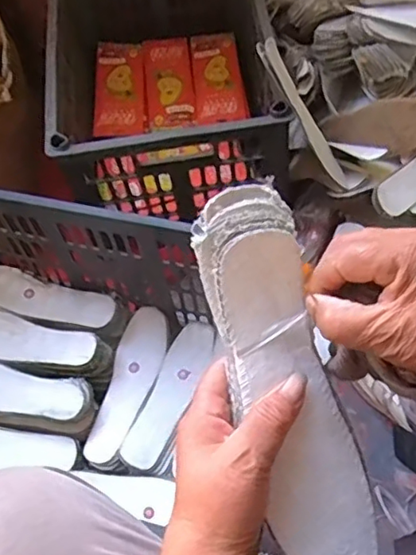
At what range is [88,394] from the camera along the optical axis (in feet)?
2.67

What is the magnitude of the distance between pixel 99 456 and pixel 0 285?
0.31 metres

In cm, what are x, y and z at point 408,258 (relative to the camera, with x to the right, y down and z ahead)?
(10.1, -0.9, 29.0)

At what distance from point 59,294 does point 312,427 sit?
0.62 m

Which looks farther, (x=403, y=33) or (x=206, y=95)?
(x=206, y=95)

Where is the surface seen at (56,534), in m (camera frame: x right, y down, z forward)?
(-0.091, 0.154, 0.345)

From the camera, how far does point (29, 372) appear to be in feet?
2.75

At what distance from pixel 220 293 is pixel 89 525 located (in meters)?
0.17

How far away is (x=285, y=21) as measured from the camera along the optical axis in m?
1.01

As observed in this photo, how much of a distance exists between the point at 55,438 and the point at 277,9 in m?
0.78

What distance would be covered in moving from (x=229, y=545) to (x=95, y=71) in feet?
3.50

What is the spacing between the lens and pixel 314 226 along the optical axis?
3.045 feet

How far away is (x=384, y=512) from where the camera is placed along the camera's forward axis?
743 millimetres

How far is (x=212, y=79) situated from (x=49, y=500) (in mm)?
935

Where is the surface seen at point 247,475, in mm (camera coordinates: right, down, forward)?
(21, 105, 303)

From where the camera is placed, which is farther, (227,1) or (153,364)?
(227,1)

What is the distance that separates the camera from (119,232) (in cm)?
74.4

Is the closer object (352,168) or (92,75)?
(352,168)

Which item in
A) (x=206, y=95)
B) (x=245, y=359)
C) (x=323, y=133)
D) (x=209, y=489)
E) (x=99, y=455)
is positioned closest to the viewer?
(x=209, y=489)

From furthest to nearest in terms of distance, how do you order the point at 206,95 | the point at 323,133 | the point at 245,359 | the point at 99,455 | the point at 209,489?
the point at 206,95 > the point at 323,133 > the point at 99,455 > the point at 245,359 > the point at 209,489

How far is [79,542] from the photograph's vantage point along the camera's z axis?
0.35m

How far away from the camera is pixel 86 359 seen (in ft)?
2.69

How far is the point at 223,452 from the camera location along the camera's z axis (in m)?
0.31
